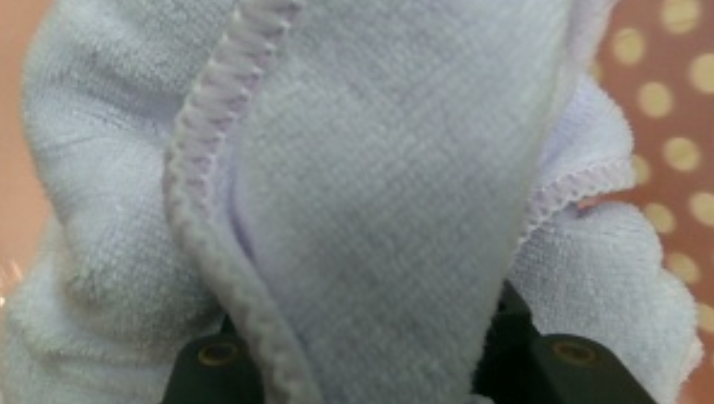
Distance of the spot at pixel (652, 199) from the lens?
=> 152 millimetres
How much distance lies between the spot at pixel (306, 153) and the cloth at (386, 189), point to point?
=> 11 millimetres
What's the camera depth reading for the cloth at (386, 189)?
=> 66 millimetres
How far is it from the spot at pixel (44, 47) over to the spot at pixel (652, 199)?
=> 151 millimetres
